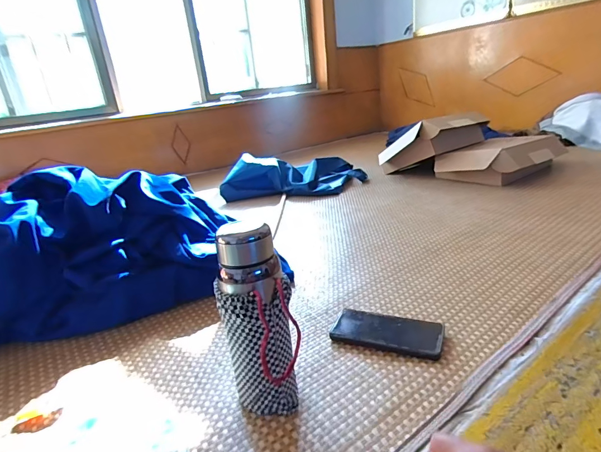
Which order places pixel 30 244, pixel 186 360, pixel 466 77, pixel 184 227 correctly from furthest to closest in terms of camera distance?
pixel 466 77 > pixel 184 227 > pixel 30 244 > pixel 186 360

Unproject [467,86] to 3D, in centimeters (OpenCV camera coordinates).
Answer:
(99.4, -82.8, 220.4)

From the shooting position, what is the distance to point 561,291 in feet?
2.02

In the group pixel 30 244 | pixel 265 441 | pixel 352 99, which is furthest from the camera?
pixel 352 99

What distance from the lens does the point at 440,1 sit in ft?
7.25

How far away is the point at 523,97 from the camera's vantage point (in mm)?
1976

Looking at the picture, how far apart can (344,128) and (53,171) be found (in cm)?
201.9

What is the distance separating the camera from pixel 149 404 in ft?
1.58

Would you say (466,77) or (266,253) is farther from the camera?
(466,77)

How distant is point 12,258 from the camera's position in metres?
0.63

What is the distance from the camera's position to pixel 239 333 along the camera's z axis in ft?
1.36

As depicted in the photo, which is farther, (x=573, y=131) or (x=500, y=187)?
(x=573, y=131)

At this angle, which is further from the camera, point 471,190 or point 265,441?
point 471,190

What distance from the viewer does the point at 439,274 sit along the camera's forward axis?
2.388ft

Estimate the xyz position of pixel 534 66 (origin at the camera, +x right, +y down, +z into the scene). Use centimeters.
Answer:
(120.2, -81.7, 190.1)

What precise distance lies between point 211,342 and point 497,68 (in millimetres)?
2183

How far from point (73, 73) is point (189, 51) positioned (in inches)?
23.25

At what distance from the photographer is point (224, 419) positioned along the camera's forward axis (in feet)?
1.47

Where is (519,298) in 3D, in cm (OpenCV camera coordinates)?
(36.7, 12.1, 61.9)

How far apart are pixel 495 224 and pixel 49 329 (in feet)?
3.22

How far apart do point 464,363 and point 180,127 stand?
1.81 m

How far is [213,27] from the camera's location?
86.94 inches

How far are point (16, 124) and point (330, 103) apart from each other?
1649 mm
